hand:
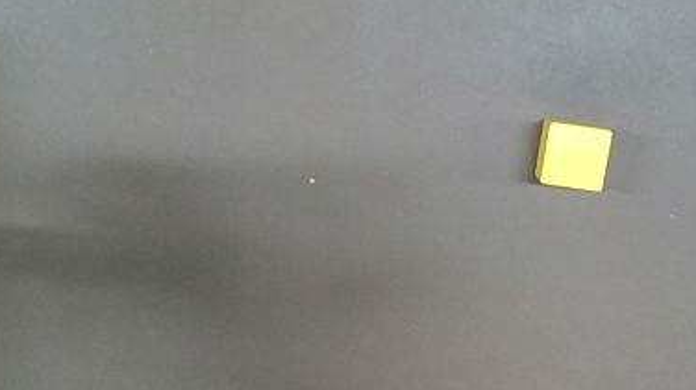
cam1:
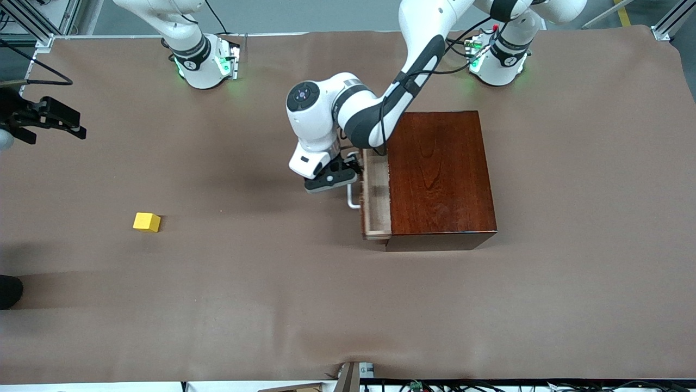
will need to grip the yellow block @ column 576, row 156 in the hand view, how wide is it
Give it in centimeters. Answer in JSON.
{"result_cm": 5.5}

